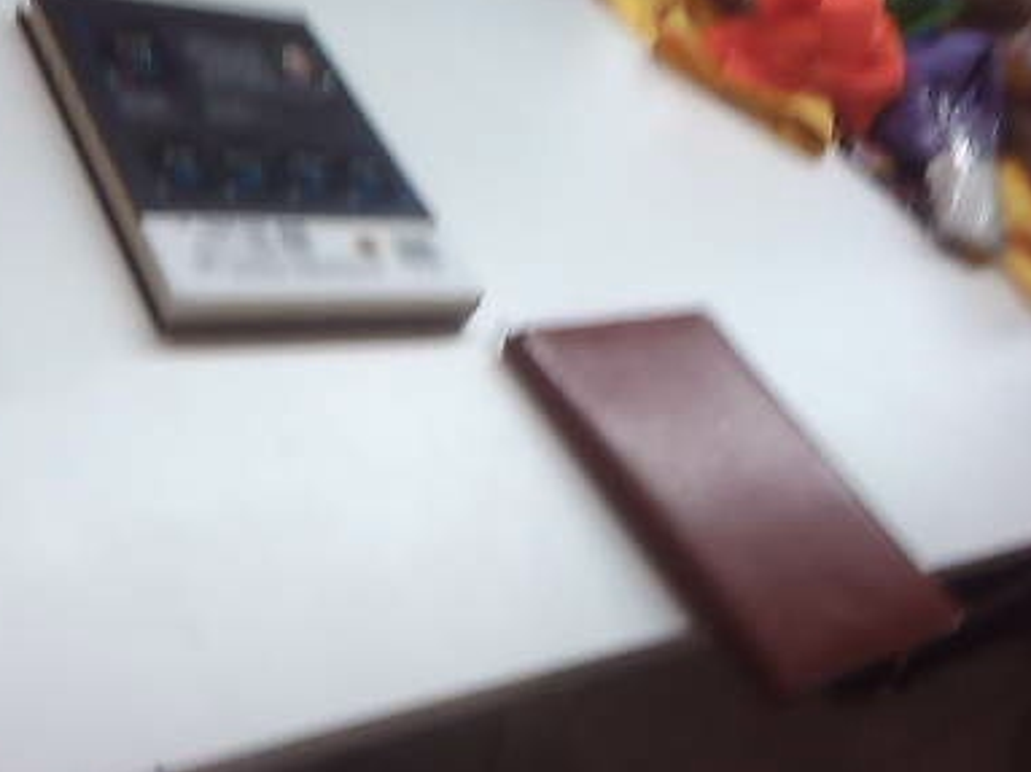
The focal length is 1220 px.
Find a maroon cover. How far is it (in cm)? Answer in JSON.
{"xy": [738, 507], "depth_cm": 59.1}
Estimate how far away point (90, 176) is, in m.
0.60
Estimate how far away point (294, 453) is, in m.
0.52
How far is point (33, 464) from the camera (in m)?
0.46
